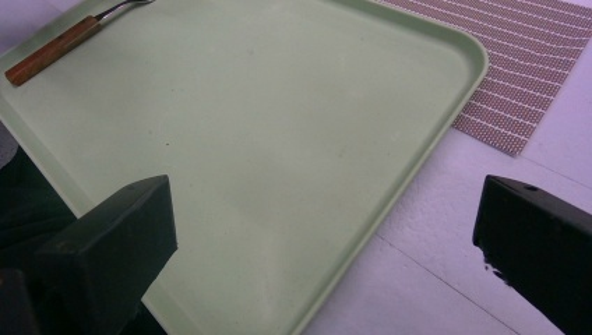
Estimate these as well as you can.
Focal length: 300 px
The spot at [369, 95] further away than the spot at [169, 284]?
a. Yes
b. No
a
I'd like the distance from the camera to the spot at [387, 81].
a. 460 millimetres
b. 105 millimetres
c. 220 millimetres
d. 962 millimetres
c
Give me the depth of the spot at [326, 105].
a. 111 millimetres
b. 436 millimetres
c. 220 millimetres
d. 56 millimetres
c
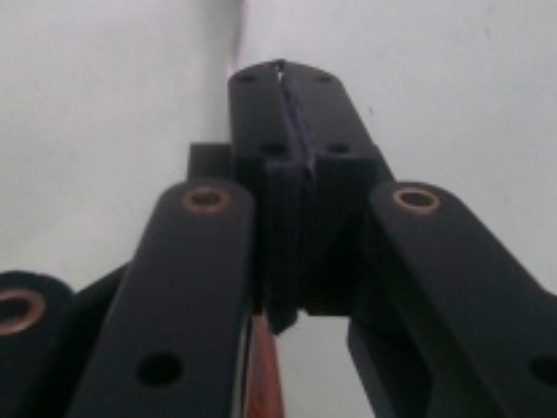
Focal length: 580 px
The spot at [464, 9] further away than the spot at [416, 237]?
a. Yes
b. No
a
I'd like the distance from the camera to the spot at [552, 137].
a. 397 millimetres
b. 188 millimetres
b
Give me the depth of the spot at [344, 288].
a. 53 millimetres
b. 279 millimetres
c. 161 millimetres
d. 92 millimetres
d
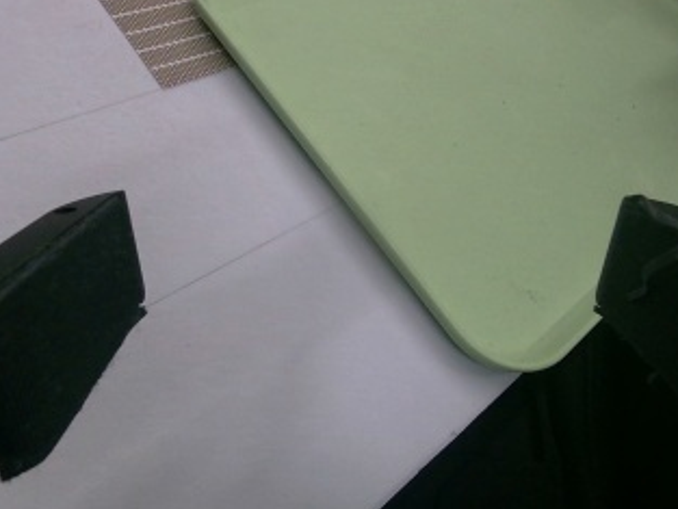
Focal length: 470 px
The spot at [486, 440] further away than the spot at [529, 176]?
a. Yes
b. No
b
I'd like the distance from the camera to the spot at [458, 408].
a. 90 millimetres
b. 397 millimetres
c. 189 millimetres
c
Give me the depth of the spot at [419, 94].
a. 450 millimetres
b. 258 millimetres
b
